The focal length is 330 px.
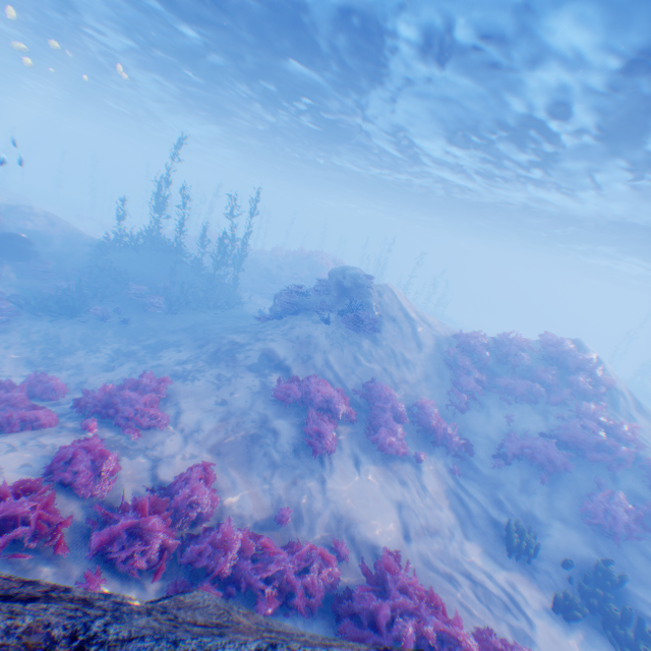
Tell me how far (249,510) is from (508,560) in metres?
7.13

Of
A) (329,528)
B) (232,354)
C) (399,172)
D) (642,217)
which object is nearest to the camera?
(329,528)

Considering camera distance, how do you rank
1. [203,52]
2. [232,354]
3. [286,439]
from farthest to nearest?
1. [203,52]
2. [232,354]
3. [286,439]

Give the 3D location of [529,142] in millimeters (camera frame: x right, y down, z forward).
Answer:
(9707, -8690, 15492)

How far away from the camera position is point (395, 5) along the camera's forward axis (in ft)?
31.7

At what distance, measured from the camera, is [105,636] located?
221 centimetres

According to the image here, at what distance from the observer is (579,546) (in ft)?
30.2

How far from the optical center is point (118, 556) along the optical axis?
4875 mm

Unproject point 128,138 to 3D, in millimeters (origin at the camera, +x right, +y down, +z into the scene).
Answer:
(-35752, -33904, 59125)

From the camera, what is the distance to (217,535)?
582 cm

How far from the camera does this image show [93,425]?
747cm

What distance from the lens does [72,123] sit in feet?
203

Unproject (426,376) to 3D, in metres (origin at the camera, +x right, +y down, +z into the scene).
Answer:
(4.23, 2.15, 13.61)

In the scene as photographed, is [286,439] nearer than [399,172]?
Yes

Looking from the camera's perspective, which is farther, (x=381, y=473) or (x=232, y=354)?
(x=232, y=354)

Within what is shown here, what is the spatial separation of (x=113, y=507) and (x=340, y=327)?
33.1ft

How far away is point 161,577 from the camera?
5121mm

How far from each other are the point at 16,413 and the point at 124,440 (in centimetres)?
224

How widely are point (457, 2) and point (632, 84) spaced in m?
6.04

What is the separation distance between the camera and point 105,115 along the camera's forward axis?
4262 cm

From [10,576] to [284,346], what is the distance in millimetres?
10127

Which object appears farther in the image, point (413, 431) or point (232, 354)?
point (232, 354)

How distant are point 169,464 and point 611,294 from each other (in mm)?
95583
